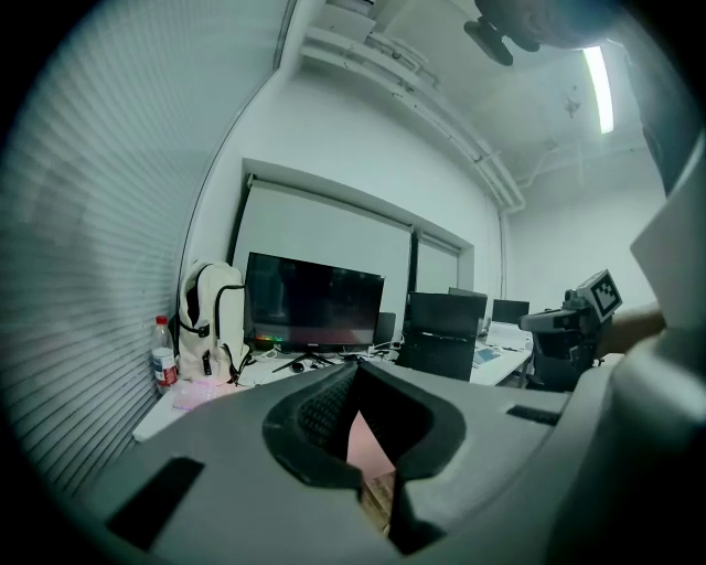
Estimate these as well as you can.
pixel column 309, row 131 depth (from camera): 35.1 inches
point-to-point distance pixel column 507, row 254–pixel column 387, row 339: 106.9 inches
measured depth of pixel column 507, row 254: 84.8 inches
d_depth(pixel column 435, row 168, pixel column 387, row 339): 16.1 inches
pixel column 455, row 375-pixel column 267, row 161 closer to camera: pixel column 455, row 375
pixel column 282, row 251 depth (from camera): 38.0 inches
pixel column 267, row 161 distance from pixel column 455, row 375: 57.6 inches
